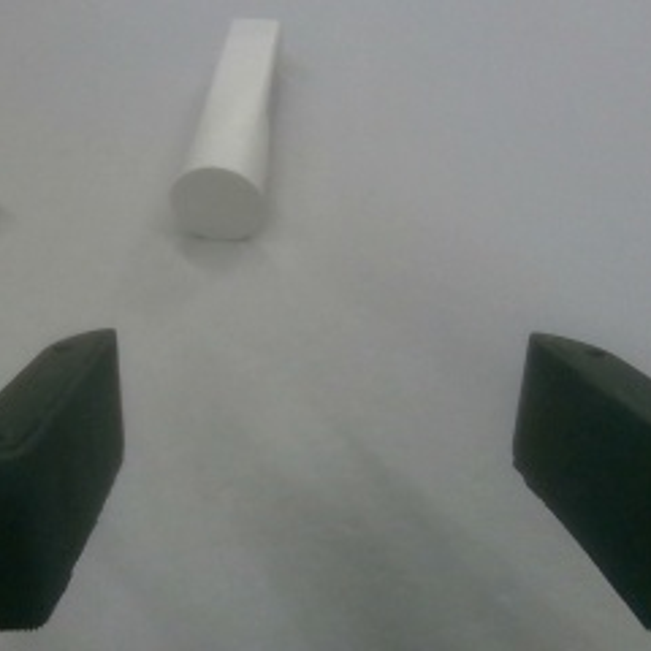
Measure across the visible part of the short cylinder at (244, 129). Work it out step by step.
Actual size ≈ 2.2 cm
Edge pixels: (197, 125), (270, 132)
Size in the image = √((270 - 197)² + (132 - 125)²) = 73 px
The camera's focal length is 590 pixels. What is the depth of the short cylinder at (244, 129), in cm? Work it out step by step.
Depth = focal length × actual size / size in the image = 590 × 2.2 / 73 = 17.8 cm
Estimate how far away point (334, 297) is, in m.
0.165
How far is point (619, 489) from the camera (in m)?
0.076
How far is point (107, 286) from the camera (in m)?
0.166
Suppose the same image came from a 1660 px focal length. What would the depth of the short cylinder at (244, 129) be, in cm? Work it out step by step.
Depth = focal length × actual size / size in the image = 1660 × 2.2 / 73 = 50.0 cm
